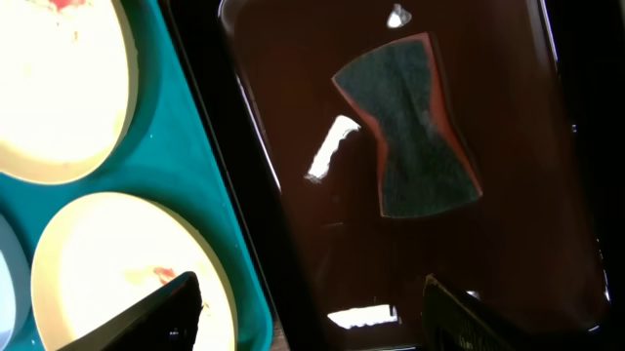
Along the gripper's forward direction, how far do the fingertips have left to the plate at (118, 245)? I need it in inches. Just the number. 5.0
How far should the hand move laterally to line up with the plate at (118, 245)? I need it in inches. Just the number. Use signs: + is right. -5.9
